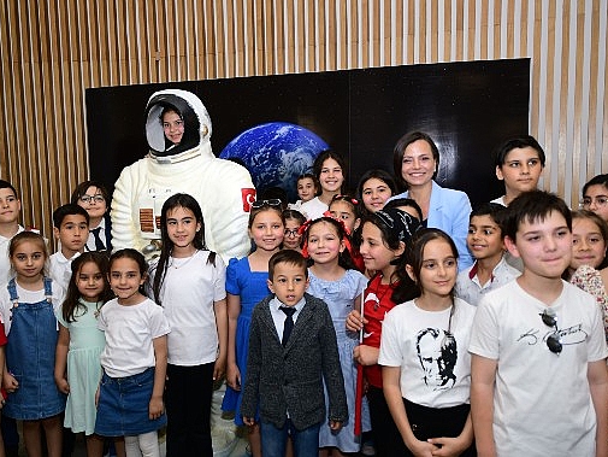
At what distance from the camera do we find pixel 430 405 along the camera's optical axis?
81.9 inches

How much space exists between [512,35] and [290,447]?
9.68 ft

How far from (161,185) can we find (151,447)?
1414mm

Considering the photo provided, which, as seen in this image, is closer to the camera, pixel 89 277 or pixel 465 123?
pixel 89 277

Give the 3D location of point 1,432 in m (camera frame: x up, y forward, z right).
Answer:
(-1.07, 3.12, -1.59)

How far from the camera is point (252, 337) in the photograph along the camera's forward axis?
8.16 feet

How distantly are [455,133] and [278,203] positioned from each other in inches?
60.4

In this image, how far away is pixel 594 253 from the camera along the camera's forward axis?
2.50m

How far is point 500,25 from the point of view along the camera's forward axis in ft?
13.3

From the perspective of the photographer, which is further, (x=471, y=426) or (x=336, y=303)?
(x=336, y=303)

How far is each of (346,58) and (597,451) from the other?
3.19 metres

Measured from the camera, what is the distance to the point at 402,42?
14.1 feet

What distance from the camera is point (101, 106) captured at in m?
4.85

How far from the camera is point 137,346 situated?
2.66 m

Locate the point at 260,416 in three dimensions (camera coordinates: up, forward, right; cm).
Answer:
(-77, 249, -18)

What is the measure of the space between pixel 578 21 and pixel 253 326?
292cm

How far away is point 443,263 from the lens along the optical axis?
2.08 meters

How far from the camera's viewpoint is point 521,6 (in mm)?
3981

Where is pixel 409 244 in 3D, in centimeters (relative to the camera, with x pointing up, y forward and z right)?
(-6, 228, 40)

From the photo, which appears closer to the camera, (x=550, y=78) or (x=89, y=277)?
(x=89, y=277)

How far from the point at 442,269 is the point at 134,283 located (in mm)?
1359

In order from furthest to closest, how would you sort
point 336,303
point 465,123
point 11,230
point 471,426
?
point 465,123 > point 11,230 > point 336,303 > point 471,426

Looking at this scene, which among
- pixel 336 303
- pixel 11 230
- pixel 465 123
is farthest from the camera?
pixel 465 123
